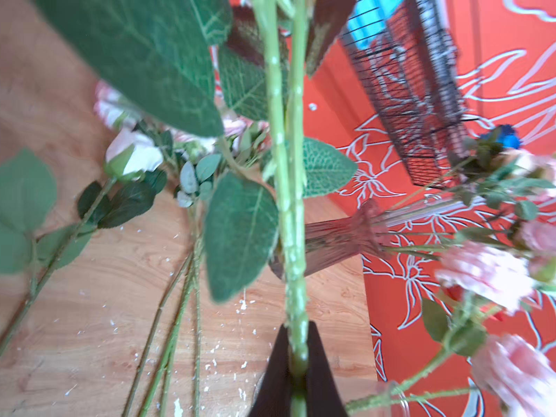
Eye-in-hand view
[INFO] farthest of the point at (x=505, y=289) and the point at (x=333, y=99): the point at (x=333, y=99)
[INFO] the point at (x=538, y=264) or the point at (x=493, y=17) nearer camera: the point at (x=538, y=264)
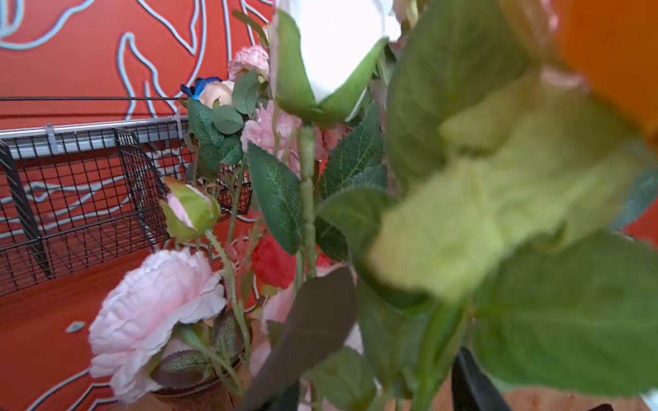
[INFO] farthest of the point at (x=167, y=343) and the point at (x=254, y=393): the point at (x=167, y=343)
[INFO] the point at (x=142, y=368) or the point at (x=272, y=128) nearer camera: the point at (x=142, y=368)
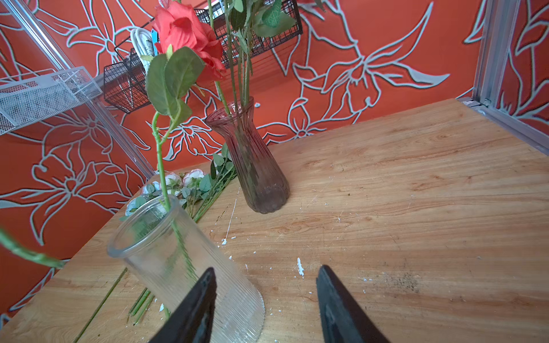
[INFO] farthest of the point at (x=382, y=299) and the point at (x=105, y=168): the point at (x=105, y=168)
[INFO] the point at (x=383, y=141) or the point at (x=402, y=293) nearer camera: the point at (x=402, y=293)
